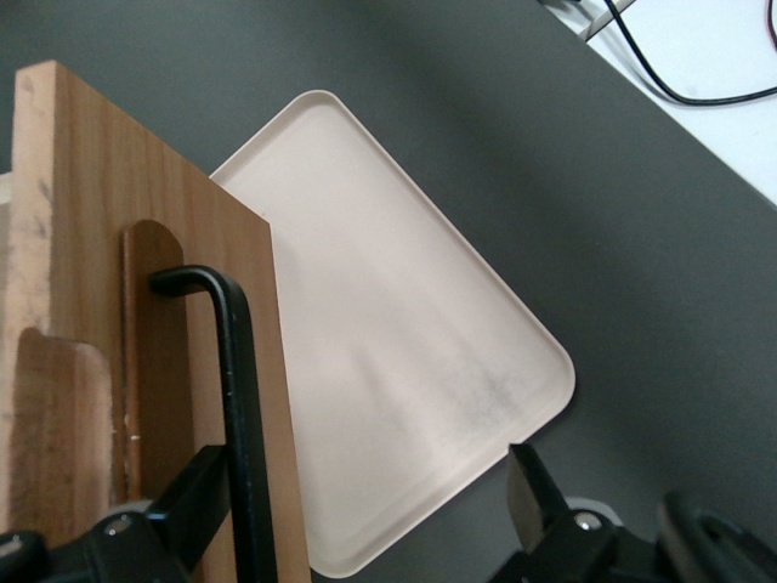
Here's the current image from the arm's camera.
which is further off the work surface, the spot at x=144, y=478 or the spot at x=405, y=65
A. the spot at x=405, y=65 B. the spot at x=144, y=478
B. the spot at x=144, y=478
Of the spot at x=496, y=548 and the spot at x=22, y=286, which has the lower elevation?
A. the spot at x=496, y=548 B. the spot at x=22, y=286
A. the spot at x=496, y=548
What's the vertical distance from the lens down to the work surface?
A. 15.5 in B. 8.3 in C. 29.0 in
A. 15.5 in
